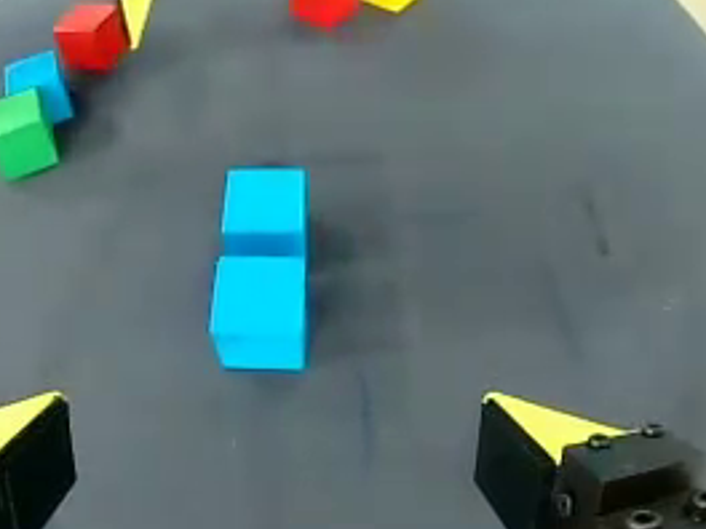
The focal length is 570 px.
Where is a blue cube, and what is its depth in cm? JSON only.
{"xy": [258, 324], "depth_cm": 17.6}
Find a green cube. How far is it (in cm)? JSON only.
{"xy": [20, 132], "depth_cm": 24.6}
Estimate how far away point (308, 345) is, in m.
0.199
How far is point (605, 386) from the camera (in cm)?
18.2
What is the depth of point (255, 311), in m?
0.179
